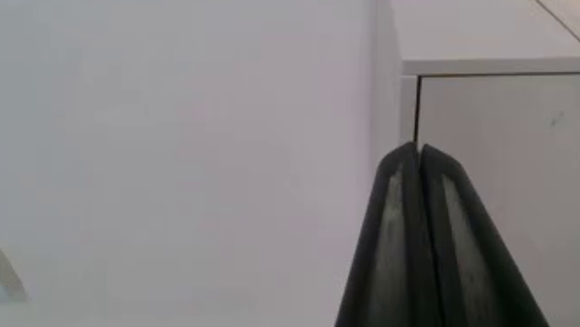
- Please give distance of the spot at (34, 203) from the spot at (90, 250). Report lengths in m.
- 0.090 metres.
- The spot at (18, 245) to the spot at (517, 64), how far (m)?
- 0.667 metres.
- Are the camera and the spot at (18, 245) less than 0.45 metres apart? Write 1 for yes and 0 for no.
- 0
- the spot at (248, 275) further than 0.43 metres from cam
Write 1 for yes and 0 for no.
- 1
